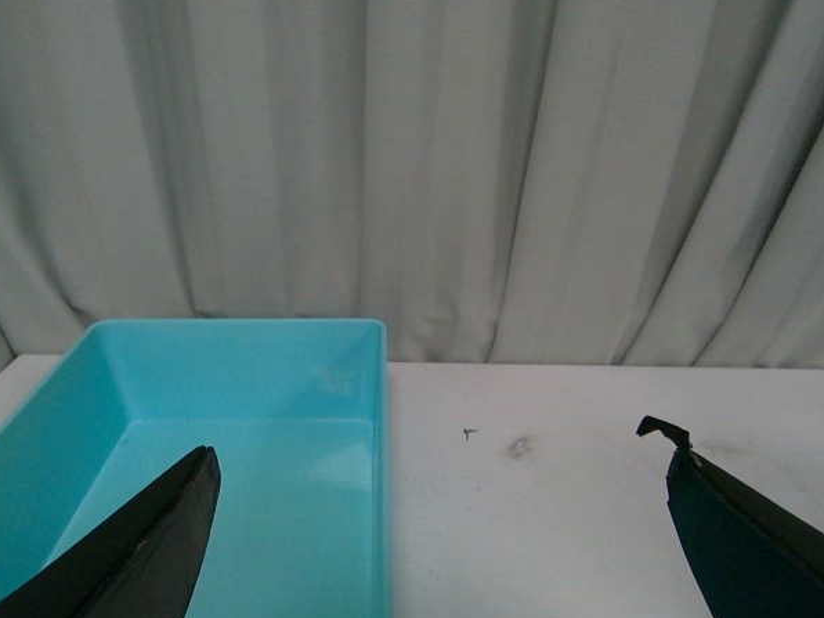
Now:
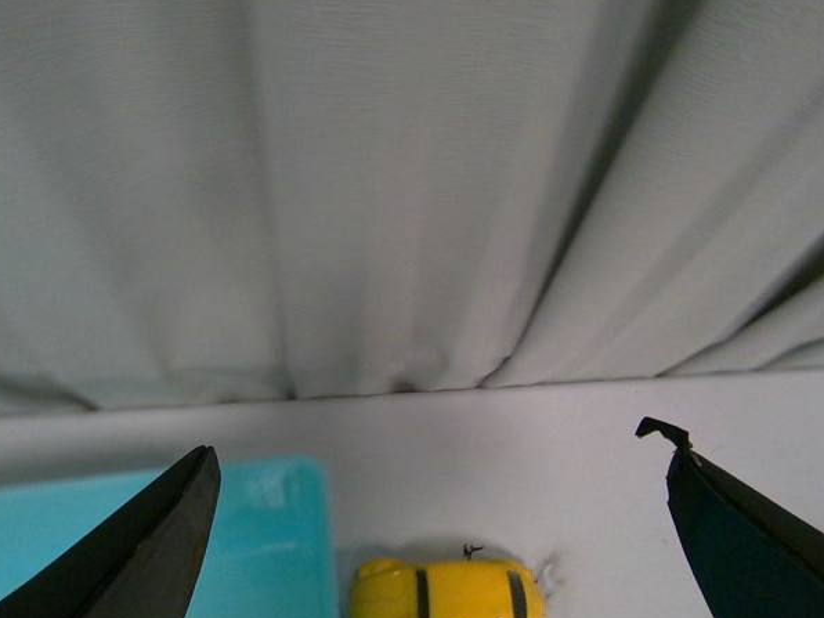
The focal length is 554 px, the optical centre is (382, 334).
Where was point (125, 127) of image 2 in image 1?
[307, 148]
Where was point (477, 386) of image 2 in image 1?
[483, 360]
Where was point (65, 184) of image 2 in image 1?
[277, 172]
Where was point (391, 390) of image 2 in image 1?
[424, 357]
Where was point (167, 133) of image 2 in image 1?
[323, 152]
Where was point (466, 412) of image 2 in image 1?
[474, 371]
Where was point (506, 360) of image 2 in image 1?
[497, 327]
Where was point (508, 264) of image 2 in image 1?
[481, 236]
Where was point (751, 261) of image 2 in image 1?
[621, 239]
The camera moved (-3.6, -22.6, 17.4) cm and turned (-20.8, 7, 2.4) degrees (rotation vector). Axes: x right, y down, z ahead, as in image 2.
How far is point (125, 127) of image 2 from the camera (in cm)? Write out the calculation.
Match in image 1: (307, 148)
Lens distortion: small
Corrected for the turn = (307, 148) rotated by (20.8, -7, -2.4) degrees = (195, -125)
Parallax in y = -125 - 127 = -252 px
Pixels from centre = -125 - 334 = -459 px
Depth = (focal length × move down - pixels from centre × move ahead) / parallax = (554 × (-22.6) - (-459) × 17.4) / (-252) = (-12520.4 - (-7986.6)) / (-252) = -4533.8 / (-252) = 18.0 cm
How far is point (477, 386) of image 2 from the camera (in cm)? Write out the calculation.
Match in image 1: (483, 360)
Lens distortion: small
Corrected for the turn = (483, 360) rotated by (20.8, -7, -2.4) degrees = (414, 151)
Parallax in y = 151 - 386 = -235 px
Pixels from centre = 151 - 334 = -183 px
Depth = (focal length × move down - pixels from centre × move ahead) / parallax = (554 × (-22.6) - (-183) × 17.4) / (-235) = (-12520.4 - (-3184.2)) / (-235) = -9336.2 / (-235) = 39.7 cm
